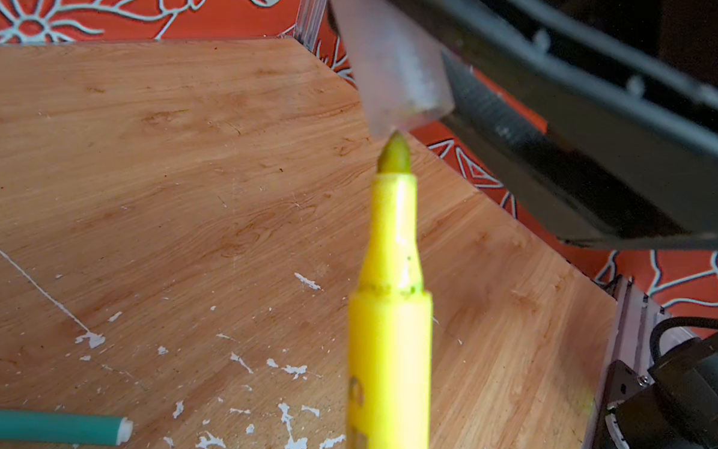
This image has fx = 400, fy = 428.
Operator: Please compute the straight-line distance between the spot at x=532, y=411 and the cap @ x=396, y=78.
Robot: ~40.4 centimetres.
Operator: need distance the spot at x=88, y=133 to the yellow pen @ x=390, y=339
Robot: ~46.5 centimetres.
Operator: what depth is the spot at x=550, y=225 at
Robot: ~9.7 centimetres.
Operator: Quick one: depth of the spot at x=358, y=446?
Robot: ~6.7 centimetres.
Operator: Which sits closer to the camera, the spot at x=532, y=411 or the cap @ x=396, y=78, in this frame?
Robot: The cap @ x=396, y=78.
